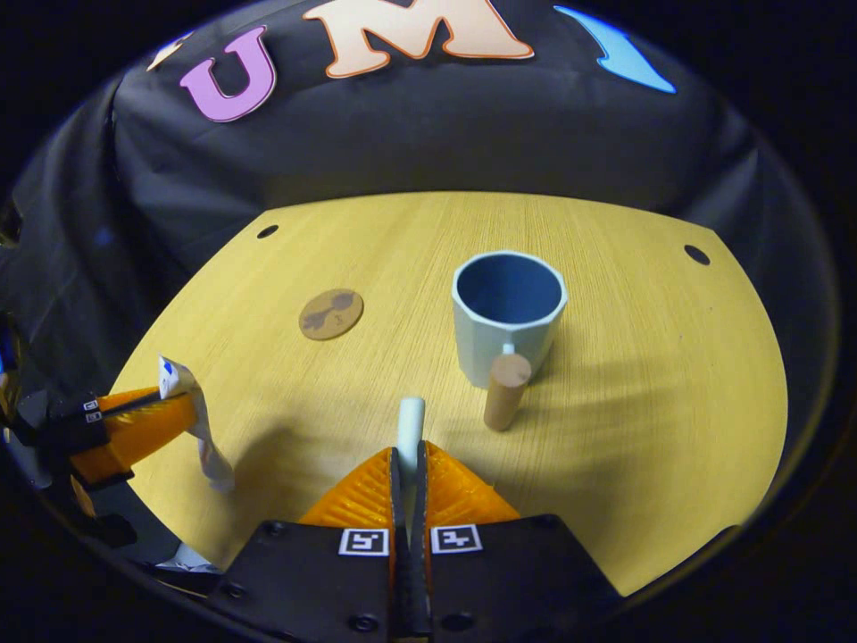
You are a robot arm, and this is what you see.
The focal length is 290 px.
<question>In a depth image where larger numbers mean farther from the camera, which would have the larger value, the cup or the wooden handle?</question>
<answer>the cup</answer>
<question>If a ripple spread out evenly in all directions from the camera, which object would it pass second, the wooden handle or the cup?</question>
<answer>the cup</answer>
